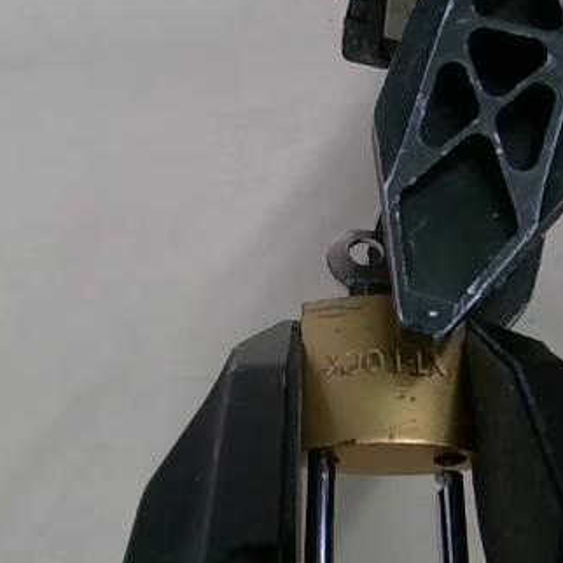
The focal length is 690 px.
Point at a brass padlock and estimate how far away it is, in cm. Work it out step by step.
Pixel: (382, 399)
Edges: (385, 295), (388, 472)
Span in pixels = √((388 − 385)² + (472 − 295)²) = 177 px
Real span ≈ 2.5 cm
Distance = focal length × real span ÷ span in pixels = 690 × 2.5 ÷ 177 = 9.7 cm
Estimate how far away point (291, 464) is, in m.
0.070
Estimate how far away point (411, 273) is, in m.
0.086
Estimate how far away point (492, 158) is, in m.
0.084
